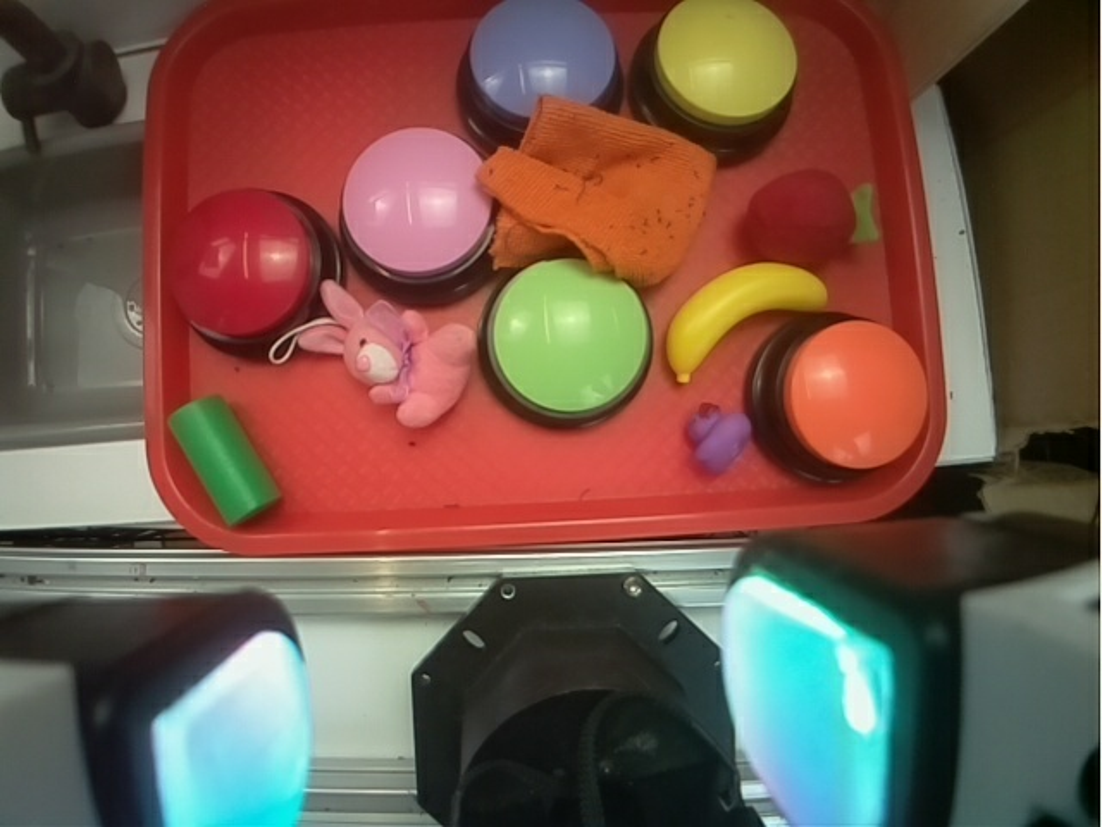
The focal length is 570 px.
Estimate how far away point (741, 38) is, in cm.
26.6
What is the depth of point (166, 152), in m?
0.282
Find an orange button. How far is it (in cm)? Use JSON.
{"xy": [853, 391], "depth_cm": 25.9}
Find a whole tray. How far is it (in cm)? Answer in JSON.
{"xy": [328, 498], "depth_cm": 28.6}
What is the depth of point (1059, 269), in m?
0.257
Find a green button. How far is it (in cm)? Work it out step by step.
Location: (570, 338)
Edge pixels: (489, 306), (642, 385)
Apparent size = √((642 - 489)² + (385 - 306)²) = 172 px
True size ≈ 8.2 cm
Distance = focal length · true size / apparent size = 570 · 8.2 / 172 = 27.2 cm
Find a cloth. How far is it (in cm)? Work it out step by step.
Location: (603, 185)
Edge pixels: (478, 170), (699, 225)
Apparent size = √((699 - 478)² + (225 - 170)²) = 228 px
True size ≈ 11.1 cm
Distance = focal length · true size / apparent size = 570 · 11.1 / 228 = 27.8 cm
